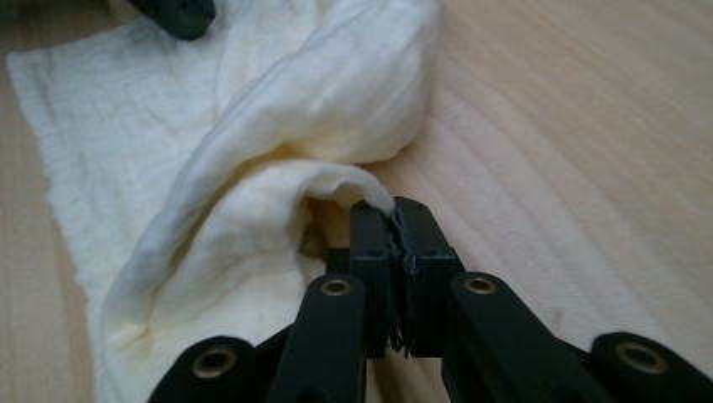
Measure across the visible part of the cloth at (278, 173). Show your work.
Actual size ≈ 13.8 cm
Edges: (62, 230), (410, 139)
Apparent size = √((410 - 62)² + (230 - 139)²) = 360 px
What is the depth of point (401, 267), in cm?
8.1
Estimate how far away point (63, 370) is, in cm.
11.7
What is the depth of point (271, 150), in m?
0.09
